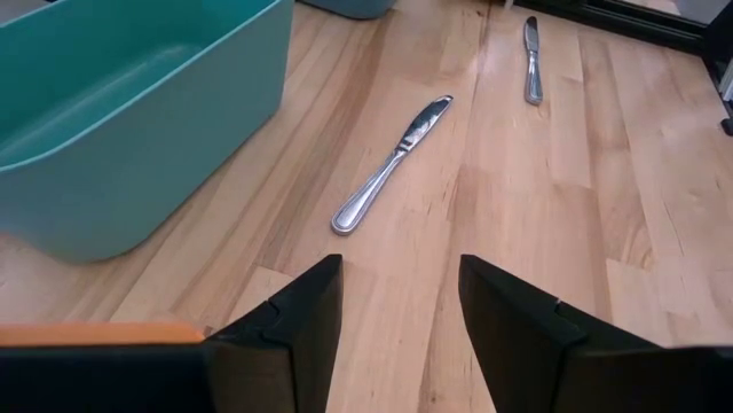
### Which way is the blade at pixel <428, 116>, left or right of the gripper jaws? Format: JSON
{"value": "right"}

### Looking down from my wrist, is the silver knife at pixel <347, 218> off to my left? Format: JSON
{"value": true}

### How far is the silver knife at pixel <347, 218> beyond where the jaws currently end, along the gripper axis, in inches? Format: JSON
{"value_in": 7.1}

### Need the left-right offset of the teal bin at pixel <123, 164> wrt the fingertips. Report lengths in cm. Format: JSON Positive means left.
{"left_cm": 14.5}

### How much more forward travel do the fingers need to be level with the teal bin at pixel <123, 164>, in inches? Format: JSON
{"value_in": 4.0}

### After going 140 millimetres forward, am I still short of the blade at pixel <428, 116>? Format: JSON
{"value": true}

